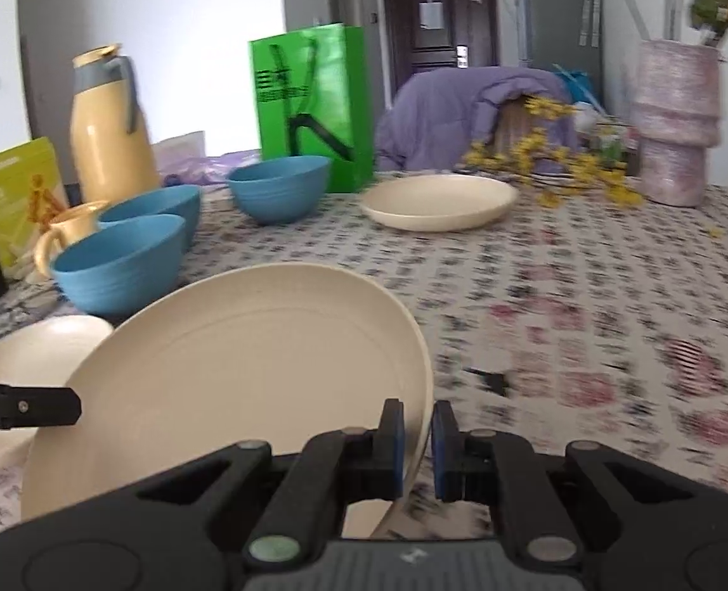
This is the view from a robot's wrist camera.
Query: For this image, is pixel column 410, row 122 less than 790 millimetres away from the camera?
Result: nope
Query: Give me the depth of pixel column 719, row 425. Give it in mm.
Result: 210 millimetres
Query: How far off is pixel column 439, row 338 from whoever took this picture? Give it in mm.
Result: 339 millimetres
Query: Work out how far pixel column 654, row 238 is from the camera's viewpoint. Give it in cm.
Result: 45.7 centimetres
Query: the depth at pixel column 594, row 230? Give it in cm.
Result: 49.4 centimetres
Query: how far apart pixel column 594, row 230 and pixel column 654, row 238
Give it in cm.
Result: 7.2 centimetres
